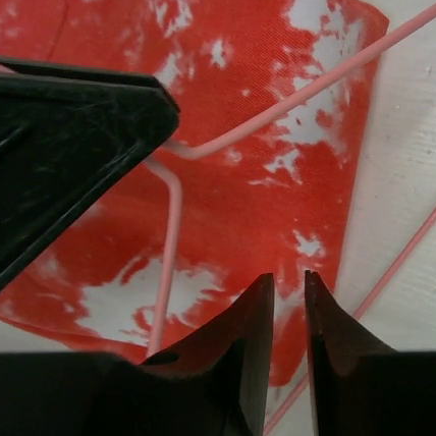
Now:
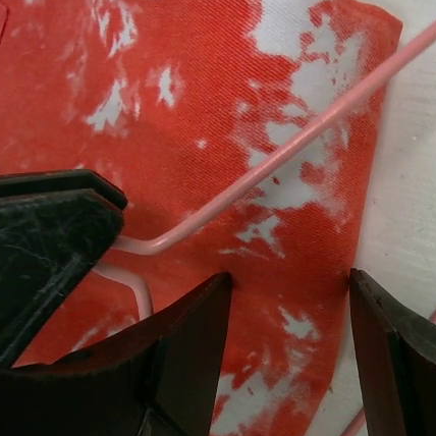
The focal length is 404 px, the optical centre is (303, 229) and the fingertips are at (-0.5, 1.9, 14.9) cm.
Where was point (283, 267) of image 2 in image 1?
[299, 193]
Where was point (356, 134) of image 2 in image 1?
[354, 96]
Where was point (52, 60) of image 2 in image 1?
[110, 42]
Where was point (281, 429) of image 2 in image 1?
[292, 332]
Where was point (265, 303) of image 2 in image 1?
[283, 226]
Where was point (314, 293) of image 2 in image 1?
[322, 216]
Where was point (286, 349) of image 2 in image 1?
[298, 267]
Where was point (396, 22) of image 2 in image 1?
[385, 19]
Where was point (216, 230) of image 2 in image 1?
[249, 162]
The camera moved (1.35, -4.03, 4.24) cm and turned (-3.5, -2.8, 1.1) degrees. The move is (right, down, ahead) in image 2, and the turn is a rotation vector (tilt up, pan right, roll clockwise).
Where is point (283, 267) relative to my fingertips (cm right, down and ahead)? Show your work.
Match in image 1: (299, 193)
Lens distortion: small
With the camera's turn undone = (299, 193) rotated by (3.5, 2.8, -1.1) degrees = (318, 168)
Parallax in y = 168 - 267 = -99 px
Pixels from centre = 168 - 229 = -61 px
Depth = (focal length × move down - pixels from centre × move ahead) / parallax = (404 × (-4.03) - (-61) × 4.24) / (-99) = (-1628.12 - (-258.64)) / (-99) = -1369.48 / (-99) = 13.8 cm
Right of the camera = (x - centre x) × depth / focal length = (283 - 303) × 13.8 / 404 = -0.7 cm
Down from the camera = (y - centre y) × depth / focal length = (267 - 229) × 13.8 / 404 = 1.3 cm
From the fingertips = (right, down, depth) - fingertips = (-0.7, 1.3, 13.8) - (-0.5, 1.9, 14.9) = (-0.2, -0.6, -1.1) cm
Would the fingertips close on that exact spot? maybe
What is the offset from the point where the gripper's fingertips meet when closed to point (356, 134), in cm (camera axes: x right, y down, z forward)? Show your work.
Match in image 1: (354, 96)
Lens distortion: small
With the camera's turn undone = (354, 96) rotated by (3.5, 2.8, -1.1) degrees = (373, 66)
Parallax in y = 66 - 134 = -68 px
Pixels from centre = 66 - 229 = -163 px
Depth = (focal length × move down - pixels from centre × move ahead) / parallax = (404 × (-4.03) - (-163) × 4.24) / (-68) = (-1628.12 - (-691.12)) / (-68) = -937 / (-68) = 13.8 cm
Right of the camera = (x - centre x) × depth / focal length = (356 - 303) × 13.8 / 404 = 1.8 cm
Down from the camera = (y - centre y) × depth / focal length = (134 - 229) × 13.8 / 404 = -3.2 cm
From the fingertips = (right, down, depth) - fingertips = (1.8, -3.2, 13.8) - (-0.5, 1.9, 14.9) = (2.3, -5.1, -1.1) cm
Would the fingertips close on that exact spot? no
